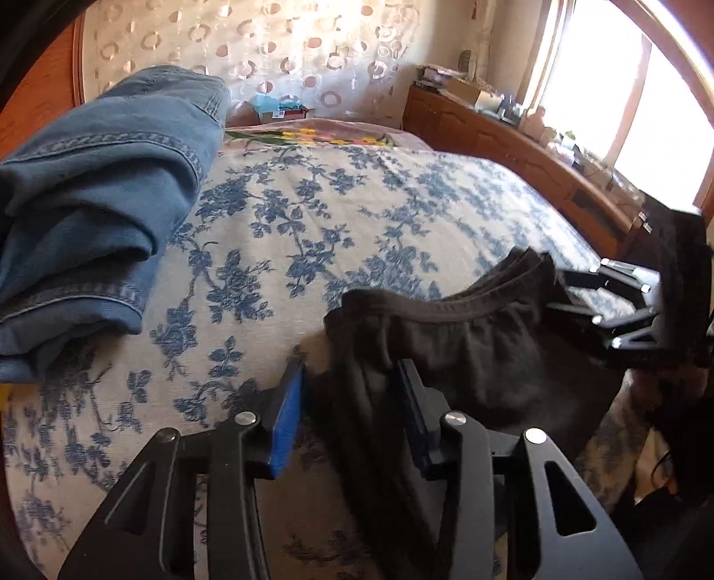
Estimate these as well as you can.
i need the depth for the wooden cabinet seen at (513, 147)
Don't guess: give null if it isn't shown.
Answer:
1155 mm
Does this frame include the bed?
Answer:
yes
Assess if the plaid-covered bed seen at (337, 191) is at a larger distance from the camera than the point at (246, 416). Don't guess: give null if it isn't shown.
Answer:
null
